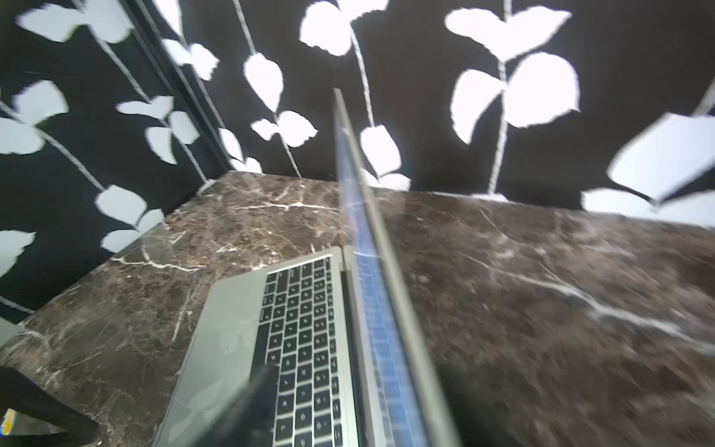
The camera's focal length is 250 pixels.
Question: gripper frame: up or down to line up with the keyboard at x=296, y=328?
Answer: Down.

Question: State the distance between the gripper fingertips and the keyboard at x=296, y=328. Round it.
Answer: Roughly 0.23 metres.

